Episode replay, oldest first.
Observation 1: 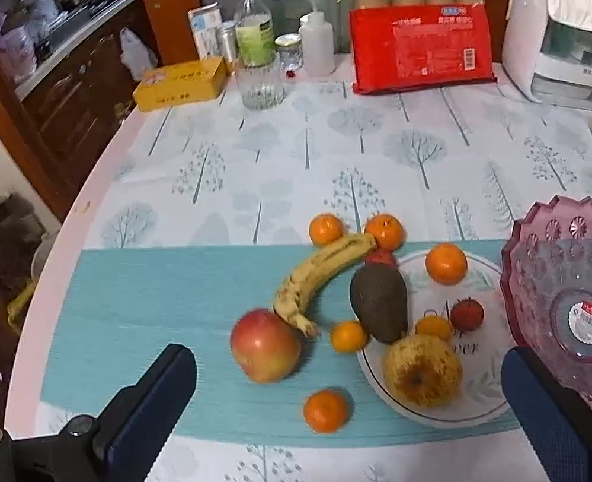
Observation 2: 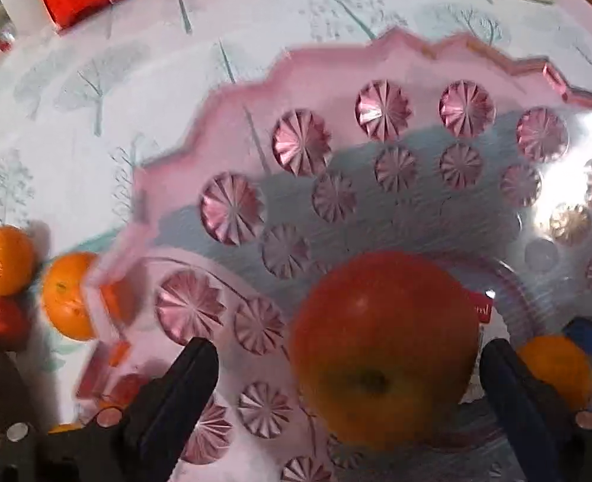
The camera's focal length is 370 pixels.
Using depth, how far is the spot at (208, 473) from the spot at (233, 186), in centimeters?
11.0 cm.
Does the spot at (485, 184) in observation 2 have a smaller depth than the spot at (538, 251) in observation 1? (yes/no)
Yes.
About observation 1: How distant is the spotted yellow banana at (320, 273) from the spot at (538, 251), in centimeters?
24.8 cm.
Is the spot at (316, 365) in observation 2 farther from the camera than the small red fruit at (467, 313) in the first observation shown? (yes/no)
No.
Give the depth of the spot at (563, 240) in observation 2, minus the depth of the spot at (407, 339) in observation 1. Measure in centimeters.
-15.0 cm.
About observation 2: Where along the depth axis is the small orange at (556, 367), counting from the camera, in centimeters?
11.1 cm.
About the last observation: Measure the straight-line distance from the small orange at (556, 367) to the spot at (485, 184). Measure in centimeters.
9.6 cm.
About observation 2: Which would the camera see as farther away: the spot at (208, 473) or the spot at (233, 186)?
The spot at (233, 186).
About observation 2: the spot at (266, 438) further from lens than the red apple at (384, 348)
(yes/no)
Yes.
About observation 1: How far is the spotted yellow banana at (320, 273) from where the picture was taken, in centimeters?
37.9 cm.
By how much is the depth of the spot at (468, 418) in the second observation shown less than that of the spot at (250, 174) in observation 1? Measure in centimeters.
38.3 cm.
